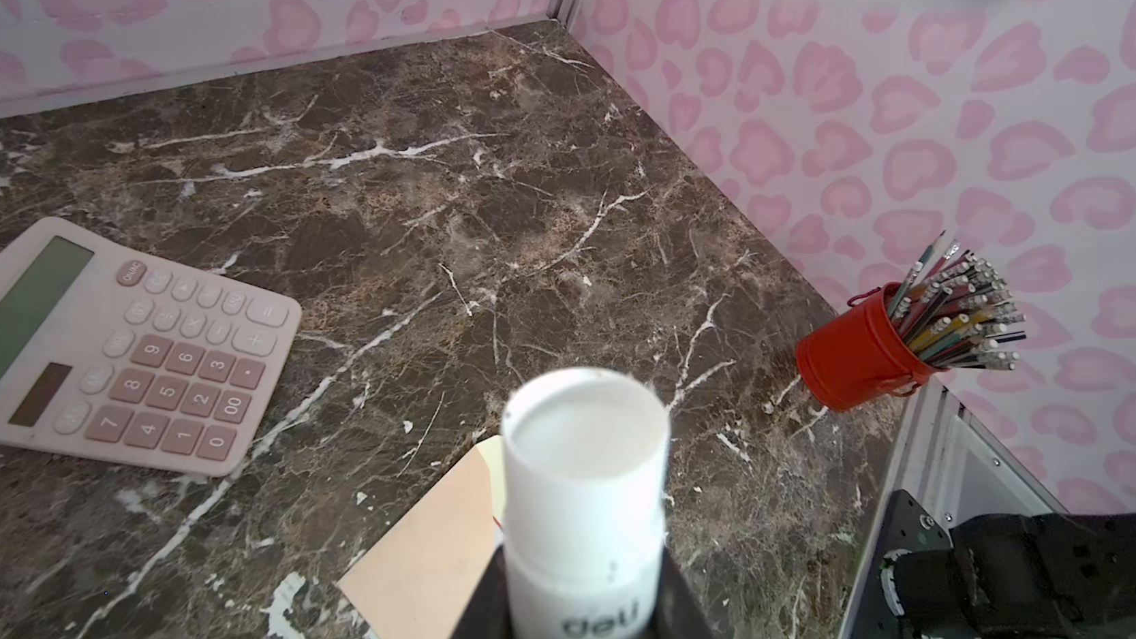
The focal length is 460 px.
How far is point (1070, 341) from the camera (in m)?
0.527
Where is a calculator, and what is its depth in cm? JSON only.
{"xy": [112, 353], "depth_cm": 26.8}
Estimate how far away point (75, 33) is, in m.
0.355
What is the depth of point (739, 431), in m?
0.453
